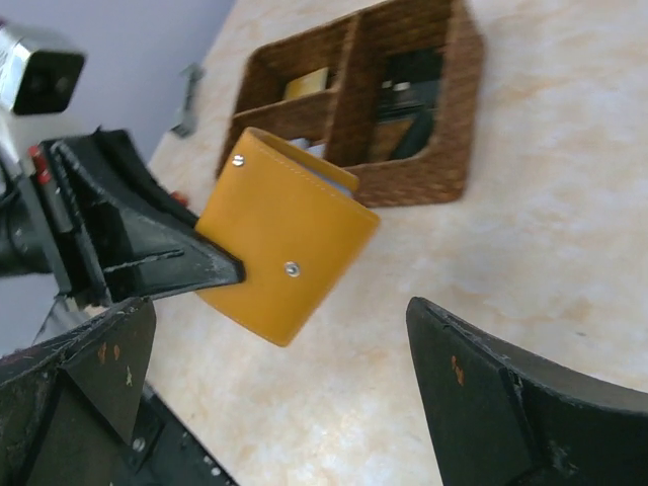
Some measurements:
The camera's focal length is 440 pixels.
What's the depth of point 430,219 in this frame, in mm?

416 millimetres, roughly.

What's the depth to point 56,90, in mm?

234 millimetres.

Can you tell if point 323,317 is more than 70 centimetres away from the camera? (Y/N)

N

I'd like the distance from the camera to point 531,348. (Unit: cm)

That's 33.3 centimetres.

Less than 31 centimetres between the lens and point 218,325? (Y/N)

N

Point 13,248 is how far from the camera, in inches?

Close to 9.8 inches.

